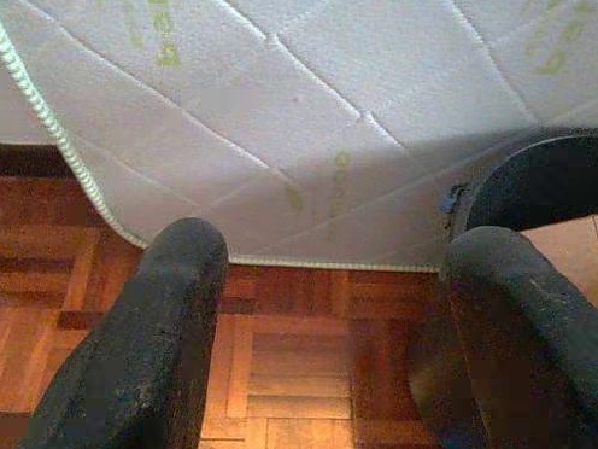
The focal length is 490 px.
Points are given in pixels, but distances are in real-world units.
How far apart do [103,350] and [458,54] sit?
14.75 inches

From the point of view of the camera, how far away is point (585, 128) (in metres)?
0.450

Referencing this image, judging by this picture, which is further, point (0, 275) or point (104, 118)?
point (0, 275)

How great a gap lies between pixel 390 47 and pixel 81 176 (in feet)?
1.105

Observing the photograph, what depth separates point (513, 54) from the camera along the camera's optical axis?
1.233 feet

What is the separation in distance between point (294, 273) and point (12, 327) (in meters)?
0.389

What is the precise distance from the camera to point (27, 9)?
1.114 feet

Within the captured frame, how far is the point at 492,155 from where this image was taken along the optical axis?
1.581ft

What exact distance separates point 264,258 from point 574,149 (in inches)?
16.10

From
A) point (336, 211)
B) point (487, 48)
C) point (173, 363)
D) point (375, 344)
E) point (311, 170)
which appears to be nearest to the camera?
point (173, 363)

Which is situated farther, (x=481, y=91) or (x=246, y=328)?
(x=246, y=328)

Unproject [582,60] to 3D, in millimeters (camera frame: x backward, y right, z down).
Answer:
(-381, 220, -127)

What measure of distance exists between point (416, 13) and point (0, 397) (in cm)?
64.7

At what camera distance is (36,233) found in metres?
0.742

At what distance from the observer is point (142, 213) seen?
23.04 inches

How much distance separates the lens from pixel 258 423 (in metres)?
0.616

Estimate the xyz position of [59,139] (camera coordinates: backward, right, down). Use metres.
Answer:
(-0.457, -0.221, -0.078)

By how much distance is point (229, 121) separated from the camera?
1.446 feet

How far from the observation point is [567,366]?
6.2 centimetres

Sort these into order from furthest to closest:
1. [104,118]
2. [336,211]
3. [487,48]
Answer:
[336,211], [104,118], [487,48]

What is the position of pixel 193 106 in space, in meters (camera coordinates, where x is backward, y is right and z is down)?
(-0.425, -0.090, -0.101)

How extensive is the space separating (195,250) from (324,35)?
0.309 m

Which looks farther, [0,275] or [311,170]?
[0,275]
